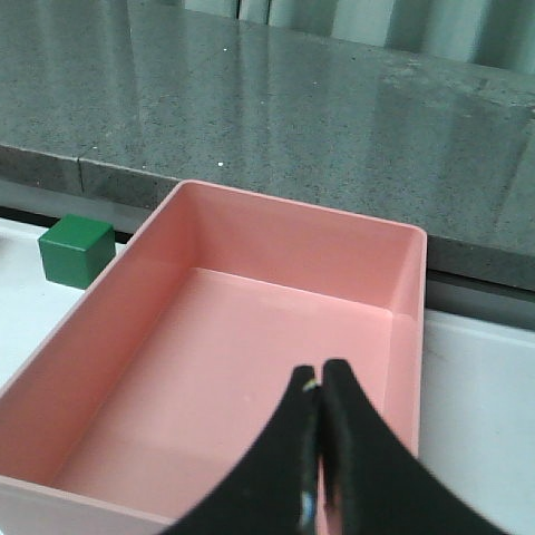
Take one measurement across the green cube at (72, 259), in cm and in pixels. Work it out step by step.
Real span ≈ 6.5 cm
Edges: (67, 284), (83, 218)
Apparent span = √((83 - 67)² + (284 - 218)²) = 68 px
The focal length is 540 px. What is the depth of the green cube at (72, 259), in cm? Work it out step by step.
Depth = focal length · real span / apparent span = 540 · 6.5 / 68 = 51.6 cm
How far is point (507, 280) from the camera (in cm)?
51.9
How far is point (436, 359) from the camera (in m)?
0.51
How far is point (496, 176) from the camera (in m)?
0.62
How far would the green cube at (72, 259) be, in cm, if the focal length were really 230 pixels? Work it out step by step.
Depth = focal length · real span / apparent span = 230 · 6.5 / 68 = 22.0 cm
